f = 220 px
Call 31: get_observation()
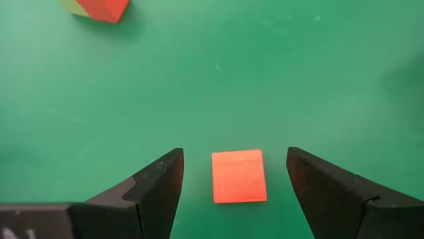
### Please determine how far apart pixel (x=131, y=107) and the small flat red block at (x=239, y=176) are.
That's roughly 9.7 centimeters.

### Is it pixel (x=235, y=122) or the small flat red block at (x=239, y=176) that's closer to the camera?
That's the small flat red block at (x=239, y=176).

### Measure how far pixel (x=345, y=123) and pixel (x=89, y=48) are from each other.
It's about 21.4 centimeters.

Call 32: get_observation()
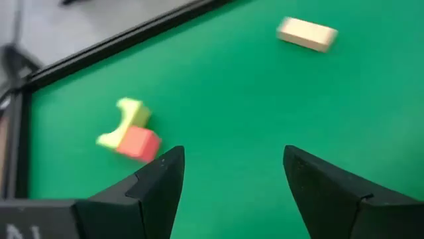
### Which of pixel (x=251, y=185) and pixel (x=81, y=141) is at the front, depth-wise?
Should be pixel (x=251, y=185).

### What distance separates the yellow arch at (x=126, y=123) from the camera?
It's about 25.0 centimeters away.

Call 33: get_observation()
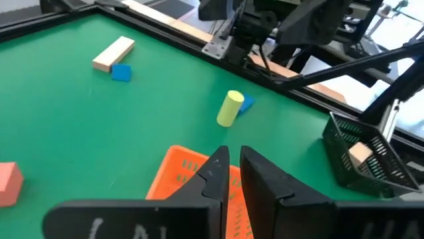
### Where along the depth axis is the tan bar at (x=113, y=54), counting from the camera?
Depth: 39.8 centimeters.

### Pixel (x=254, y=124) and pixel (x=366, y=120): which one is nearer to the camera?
Looks like pixel (x=254, y=124).

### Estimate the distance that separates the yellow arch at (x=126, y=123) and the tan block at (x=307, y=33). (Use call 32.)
It comes to 24.9 centimeters.

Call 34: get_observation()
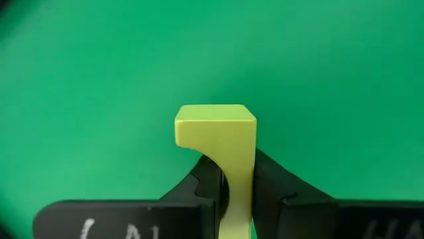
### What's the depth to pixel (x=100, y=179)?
About 15.7 centimeters from the camera.

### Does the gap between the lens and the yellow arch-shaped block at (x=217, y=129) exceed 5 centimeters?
yes

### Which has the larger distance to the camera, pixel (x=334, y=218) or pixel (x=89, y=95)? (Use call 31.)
My answer is pixel (x=89, y=95).

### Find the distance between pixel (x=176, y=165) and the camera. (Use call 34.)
Roughly 15.0 centimeters.

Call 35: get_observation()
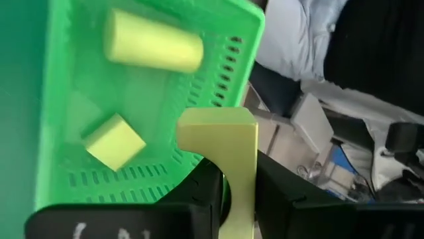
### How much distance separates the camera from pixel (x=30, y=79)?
12.4 centimeters, roughly.

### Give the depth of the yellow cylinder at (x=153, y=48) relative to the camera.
Approximately 13.2 centimeters.

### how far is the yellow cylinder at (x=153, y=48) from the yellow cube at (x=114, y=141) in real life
It comes to 7.1 centimeters.

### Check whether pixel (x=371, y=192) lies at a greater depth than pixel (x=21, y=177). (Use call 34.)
no

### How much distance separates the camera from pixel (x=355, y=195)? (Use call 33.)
It's 35.3 centimeters away.

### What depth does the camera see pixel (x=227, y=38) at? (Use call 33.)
Pixel (x=227, y=38) sits about 58.3 centimeters away.

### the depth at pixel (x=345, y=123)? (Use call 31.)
The camera is 13.9 centimeters from pixel (x=345, y=123).

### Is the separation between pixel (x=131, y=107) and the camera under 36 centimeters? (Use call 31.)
yes

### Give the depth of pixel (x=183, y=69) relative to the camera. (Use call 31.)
It's 16.9 centimeters away.

